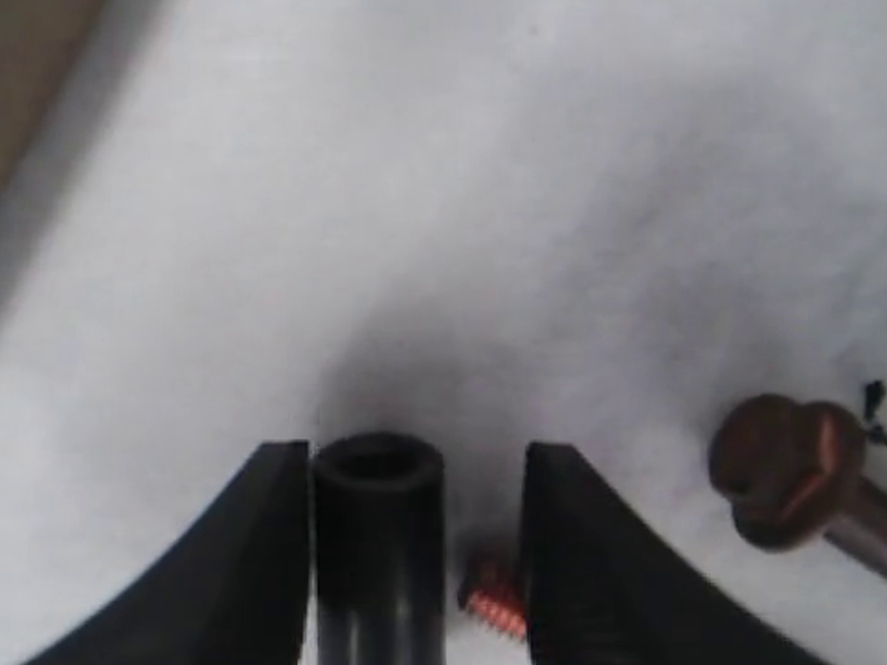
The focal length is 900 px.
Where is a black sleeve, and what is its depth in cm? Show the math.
Location: (375, 572)
Edges: (314, 579), (445, 577)
Size in the image = √((445 - 314)² + (579 - 577)²) = 131 px
True size ≈ 1.6 cm
Depth = focal length · true size / size in the image = 900 · 1.6 / 131 = 11.0 cm
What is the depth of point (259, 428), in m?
0.127
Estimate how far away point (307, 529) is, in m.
0.113
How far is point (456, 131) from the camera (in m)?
0.115
